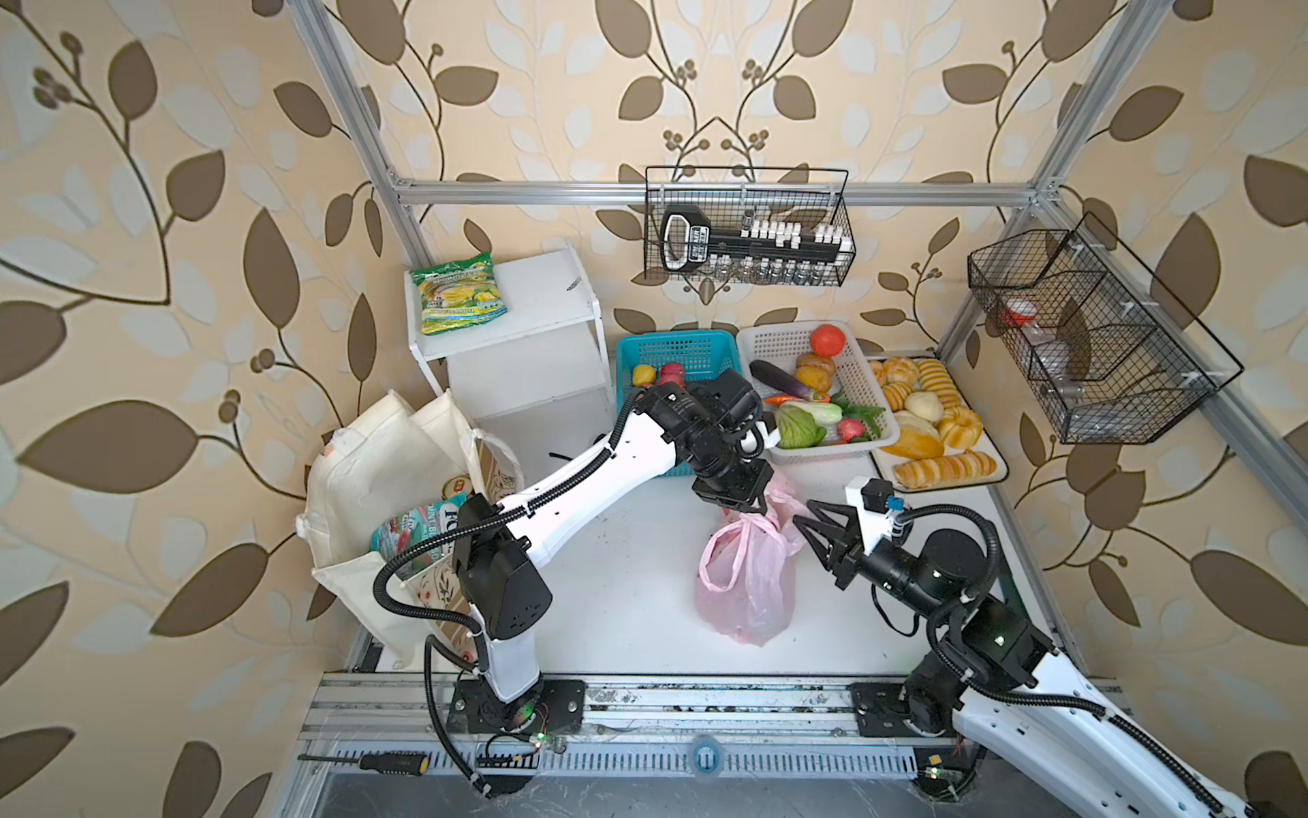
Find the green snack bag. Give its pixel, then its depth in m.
(458, 294), 0.807 m
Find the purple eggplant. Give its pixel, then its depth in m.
(791, 385), 1.109 m
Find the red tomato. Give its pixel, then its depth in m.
(827, 340), 1.112 m
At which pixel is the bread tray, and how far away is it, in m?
(943, 442), 1.032 m
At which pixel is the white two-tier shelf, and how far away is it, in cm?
(496, 335), 80.4 cm
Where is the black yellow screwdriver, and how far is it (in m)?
(402, 764), 0.689 m
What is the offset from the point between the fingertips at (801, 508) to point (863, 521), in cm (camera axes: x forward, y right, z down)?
-9.7, 4.9, -0.5
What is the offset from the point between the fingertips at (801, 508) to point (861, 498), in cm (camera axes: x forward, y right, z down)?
-10.3, 4.4, -3.3
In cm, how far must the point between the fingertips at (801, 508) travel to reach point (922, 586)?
17.9
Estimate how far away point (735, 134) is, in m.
0.87
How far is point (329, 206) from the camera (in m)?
0.79
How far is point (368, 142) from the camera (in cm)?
85.2
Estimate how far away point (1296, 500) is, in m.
0.53
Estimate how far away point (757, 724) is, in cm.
73.9
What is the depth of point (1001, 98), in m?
0.82
